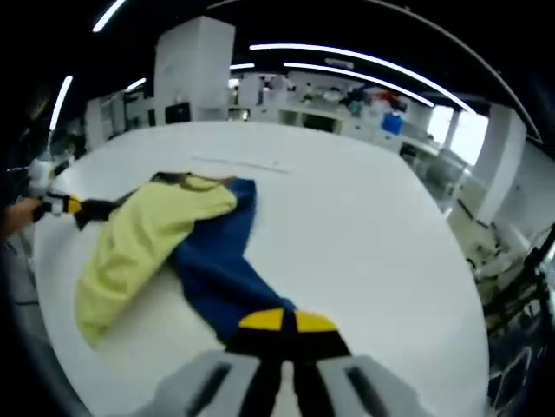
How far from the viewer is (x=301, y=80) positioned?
4598 mm

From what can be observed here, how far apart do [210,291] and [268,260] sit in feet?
0.273

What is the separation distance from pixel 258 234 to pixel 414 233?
29.2cm

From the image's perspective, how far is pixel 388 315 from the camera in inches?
6.60

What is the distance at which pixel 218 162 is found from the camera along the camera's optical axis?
44.3 cm

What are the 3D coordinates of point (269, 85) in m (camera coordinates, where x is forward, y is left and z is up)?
(3.308, 0.363, 3.265)

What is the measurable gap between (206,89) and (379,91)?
5.437 meters

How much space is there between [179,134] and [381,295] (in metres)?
1.019

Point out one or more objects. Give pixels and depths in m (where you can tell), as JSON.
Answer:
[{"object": "thin template strip", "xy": [238, 163], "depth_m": 0.438}, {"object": "blue sleeve", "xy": [222, 269]}]

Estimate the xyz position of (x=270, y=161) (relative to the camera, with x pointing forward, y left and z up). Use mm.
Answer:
(463, 37, 172)

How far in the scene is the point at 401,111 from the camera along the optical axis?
11.383 feet

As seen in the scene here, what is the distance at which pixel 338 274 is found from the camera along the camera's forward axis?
0.212 m

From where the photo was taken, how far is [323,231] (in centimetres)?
26.9

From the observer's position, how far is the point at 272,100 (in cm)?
196.7

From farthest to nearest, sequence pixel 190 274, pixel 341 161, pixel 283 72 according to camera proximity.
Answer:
pixel 283 72 > pixel 341 161 > pixel 190 274

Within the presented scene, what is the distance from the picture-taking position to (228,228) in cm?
24.6

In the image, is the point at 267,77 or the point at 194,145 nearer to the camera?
the point at 194,145

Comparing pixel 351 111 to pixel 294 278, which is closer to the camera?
pixel 294 278
